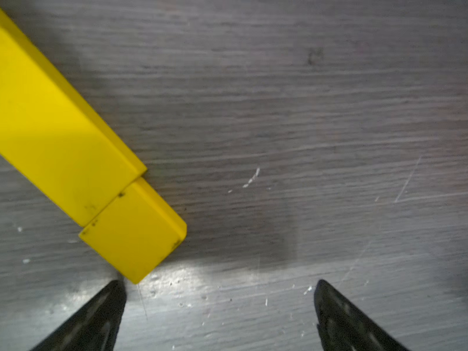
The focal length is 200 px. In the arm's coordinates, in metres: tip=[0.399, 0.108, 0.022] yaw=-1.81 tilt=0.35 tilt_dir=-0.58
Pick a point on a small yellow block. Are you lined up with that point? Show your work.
Small yellow block: pixel (137, 230)
Spot straight below the gripper: (222, 278)
Error right in the picture ≈ -0.036 m
Error up in the picture ≈ 0.032 m
Picture right, in the arm's axes = (cos(yaw), sin(yaw)) = (cos(-1.81), sin(-1.81)) = (-0.237, -0.972)
Picture up, in the arm's axes = (-sin(yaw), cos(yaw)) = (0.972, -0.237)
Move = error right × picture right + error up × picture up = -0.036 × (-0.237, -0.972) + 0.032 × (0.972, -0.237) = (0.040, 0.027) m
Target = tip + move = (0.399, 0.108) + (0.040, 0.027) = (0.439, 0.135) m
Distance to move = √(0.040² + 0.027²) = 0.048 m
Lined up (within 0.02 m)? 0.048 ≥ 0.02, so no
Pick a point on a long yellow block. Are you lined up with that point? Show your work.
Long yellow block: pixel (14, 99)
Spot straight below the gripper: (222, 278)
Error right in the picture ≈ -0.072 m
Error up in the picture ≈ 0.077 m
Picture right, in the arm's axes = (cos(yaw), sin(yaw)) = (cos(-1.81), sin(-1.81)) = (-0.237, -0.972)
Picture up, in the arm's axes = (-sin(yaw), cos(yaw)) = (0.972, -0.237)
Move = error right × picture right + error up × picture up = -0.072 × (-0.237, -0.972) + 0.077 × (0.972, -0.237) = (0.092, 0.052) m
Target = tip + move = (0.399, 0.108) + (0.092, 0.052) = (0.491, 0.160) m
Distance to move = √(0.092² + 0.052²) = 0.106 m
Lined up (within 0.02 m)? 0.106 ≥ 0.02, so no
